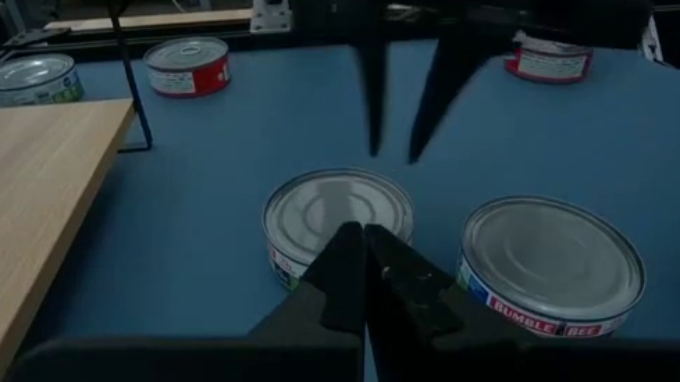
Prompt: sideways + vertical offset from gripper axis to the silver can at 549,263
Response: 10.2 cm to the right and 6.7 cm down

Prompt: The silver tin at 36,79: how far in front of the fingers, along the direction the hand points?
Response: approx. 32.1 cm

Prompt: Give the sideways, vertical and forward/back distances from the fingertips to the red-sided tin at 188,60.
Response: 15.0 cm to the left, 0.5 cm up and 35.7 cm forward

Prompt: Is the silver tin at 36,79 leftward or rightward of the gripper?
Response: left

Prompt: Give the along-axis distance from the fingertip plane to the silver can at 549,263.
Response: approx. 10.2 cm

